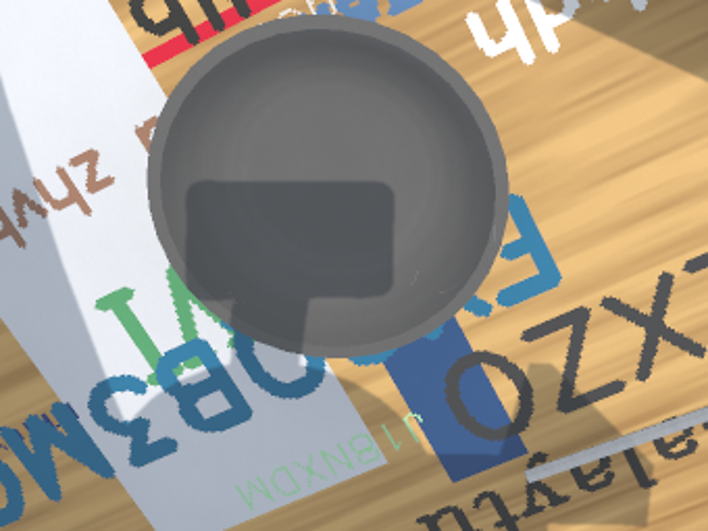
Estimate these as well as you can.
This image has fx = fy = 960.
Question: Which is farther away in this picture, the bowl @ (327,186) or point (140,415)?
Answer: point (140,415)

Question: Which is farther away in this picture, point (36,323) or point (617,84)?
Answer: point (36,323)

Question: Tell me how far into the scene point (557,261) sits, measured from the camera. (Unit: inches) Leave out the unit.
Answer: 9.2

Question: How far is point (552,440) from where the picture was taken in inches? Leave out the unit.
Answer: 10.0

